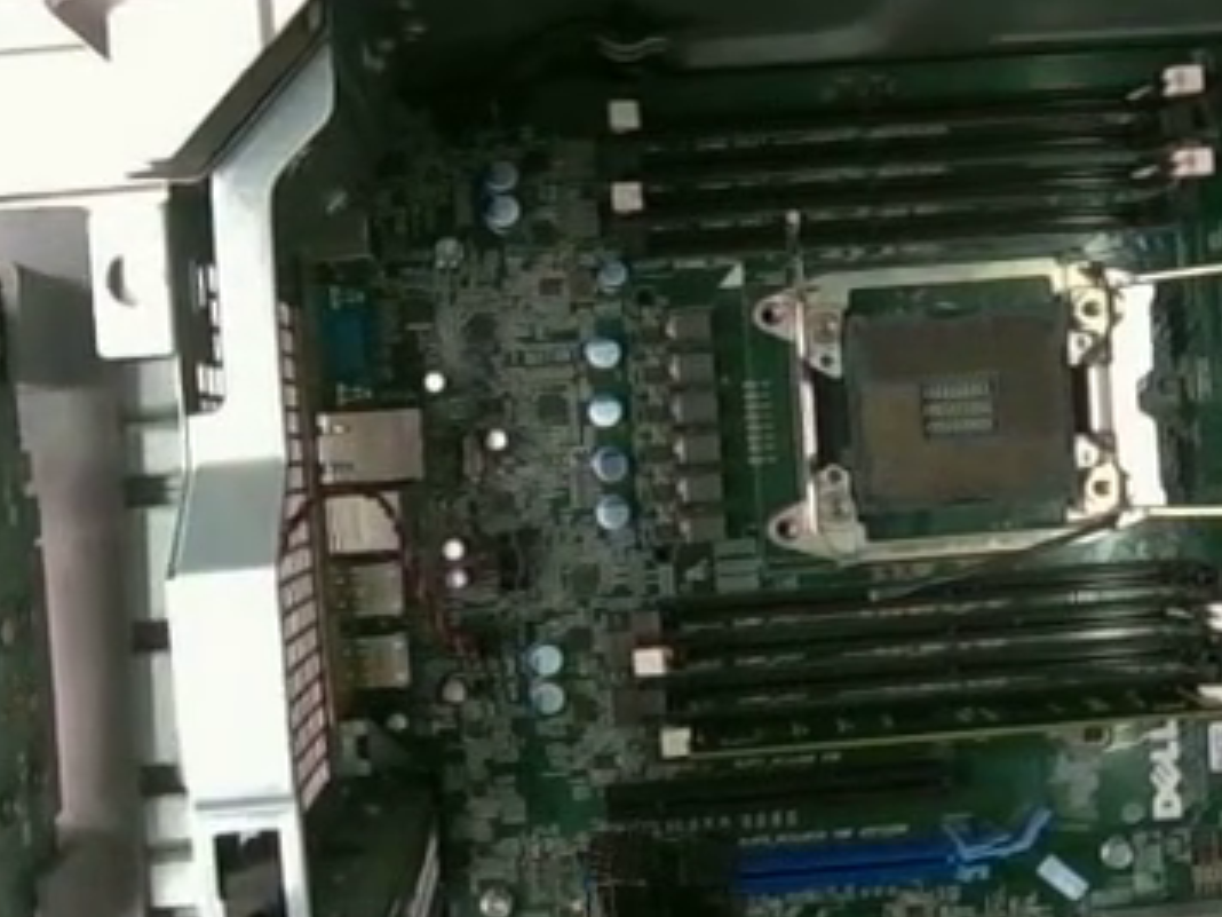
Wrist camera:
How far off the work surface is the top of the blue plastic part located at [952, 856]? Approximately 28 mm
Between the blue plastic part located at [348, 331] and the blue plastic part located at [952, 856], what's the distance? Approximately 206 mm
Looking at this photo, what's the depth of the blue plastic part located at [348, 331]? Approximately 344 mm
